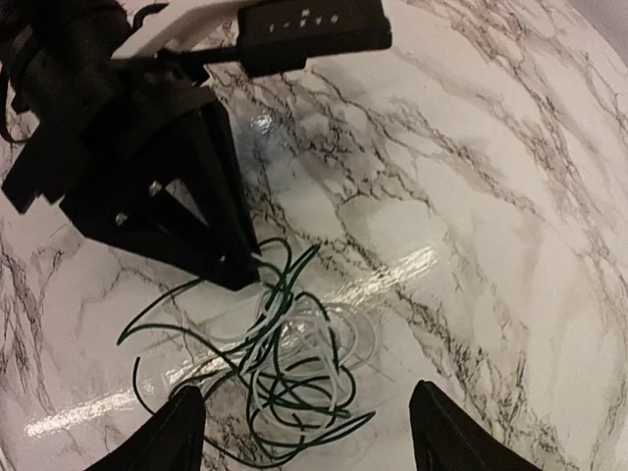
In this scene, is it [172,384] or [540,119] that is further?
[540,119]

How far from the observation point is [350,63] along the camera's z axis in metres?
0.221

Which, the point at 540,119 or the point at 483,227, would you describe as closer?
the point at 483,227

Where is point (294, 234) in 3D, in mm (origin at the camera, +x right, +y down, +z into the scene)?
(-6, 0, 187)

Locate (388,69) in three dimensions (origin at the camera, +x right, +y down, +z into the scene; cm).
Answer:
(5.9, -11.7, 21.9)

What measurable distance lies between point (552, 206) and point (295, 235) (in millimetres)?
172

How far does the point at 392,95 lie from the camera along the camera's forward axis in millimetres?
212

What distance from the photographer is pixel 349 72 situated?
0.219 metres

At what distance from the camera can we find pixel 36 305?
0.590 feet

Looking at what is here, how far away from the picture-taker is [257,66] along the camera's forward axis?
0.106 metres

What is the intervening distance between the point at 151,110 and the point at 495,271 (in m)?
0.188

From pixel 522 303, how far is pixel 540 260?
31mm

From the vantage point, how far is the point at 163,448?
2.50 inches

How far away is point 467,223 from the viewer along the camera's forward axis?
18.4 cm

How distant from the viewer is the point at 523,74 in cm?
21.8

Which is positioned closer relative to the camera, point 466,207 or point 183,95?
point 183,95

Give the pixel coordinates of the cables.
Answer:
(294, 362)

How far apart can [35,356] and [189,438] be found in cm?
17.8
